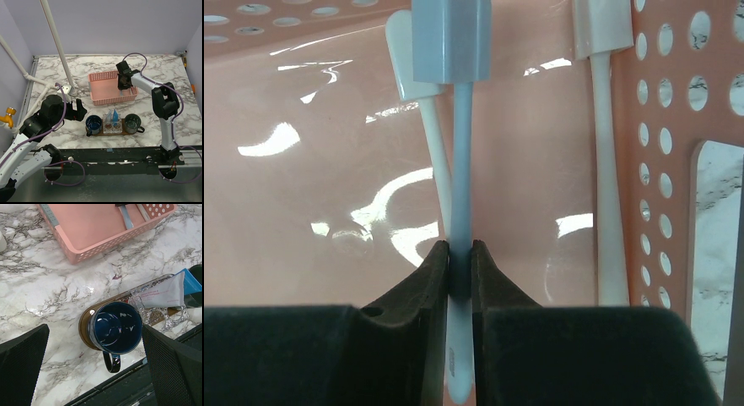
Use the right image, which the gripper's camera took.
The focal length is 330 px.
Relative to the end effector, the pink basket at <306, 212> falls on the left.
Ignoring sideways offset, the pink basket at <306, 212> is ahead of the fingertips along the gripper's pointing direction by 21 mm.
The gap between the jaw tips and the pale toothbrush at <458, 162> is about 47 mm.
